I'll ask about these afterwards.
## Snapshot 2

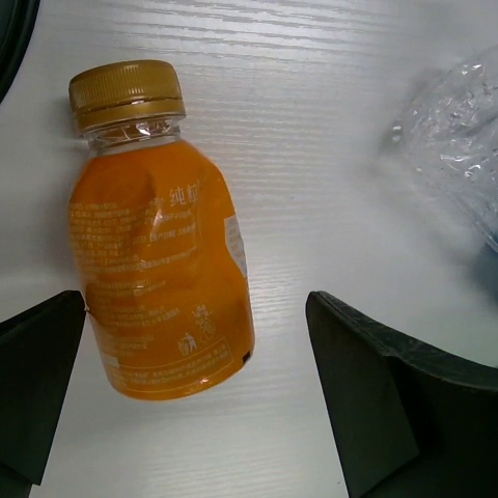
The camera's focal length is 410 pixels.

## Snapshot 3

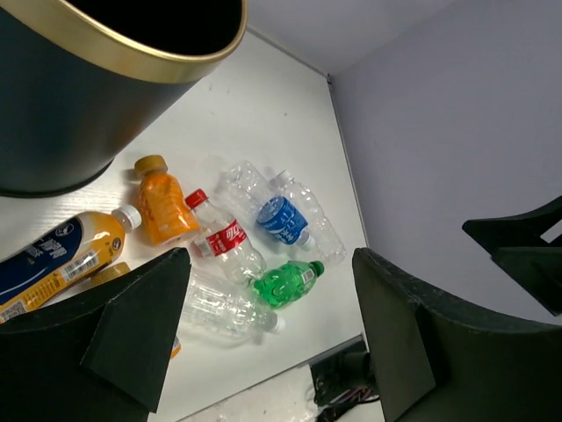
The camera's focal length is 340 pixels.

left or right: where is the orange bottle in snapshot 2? left
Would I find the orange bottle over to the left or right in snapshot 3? left
